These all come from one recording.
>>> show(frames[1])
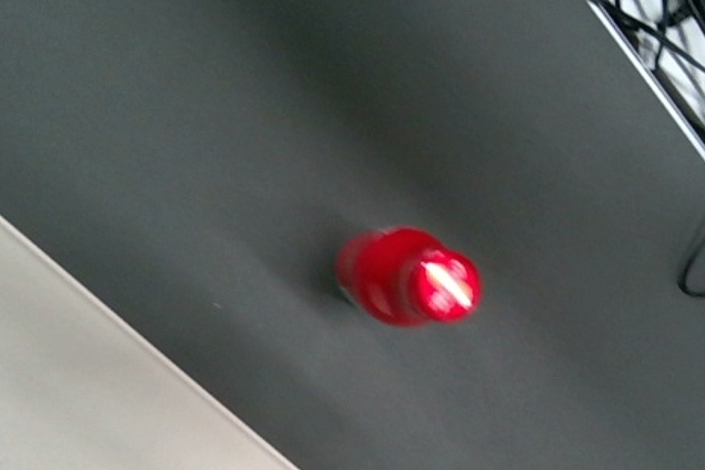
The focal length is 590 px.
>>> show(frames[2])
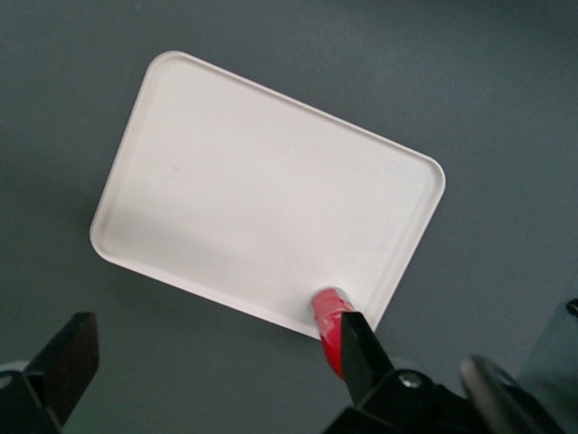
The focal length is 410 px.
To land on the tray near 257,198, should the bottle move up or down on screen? up
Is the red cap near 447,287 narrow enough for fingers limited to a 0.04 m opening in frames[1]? yes
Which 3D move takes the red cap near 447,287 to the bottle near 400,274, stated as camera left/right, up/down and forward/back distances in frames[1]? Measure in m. left: 0.019 m, up: 0.006 m and forward: 0.026 m
